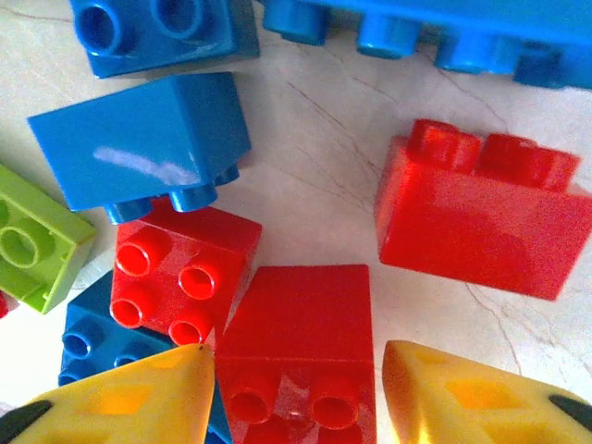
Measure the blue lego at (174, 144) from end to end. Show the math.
Physical size ≈ 4.2 cm
Opposite edges: (57, 179), (245, 124)
Apparent size = √((245 - 57)² + (179 - 124)²) = 196 px
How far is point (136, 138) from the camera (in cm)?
6.4
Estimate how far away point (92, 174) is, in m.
0.07
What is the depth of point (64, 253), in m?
0.10
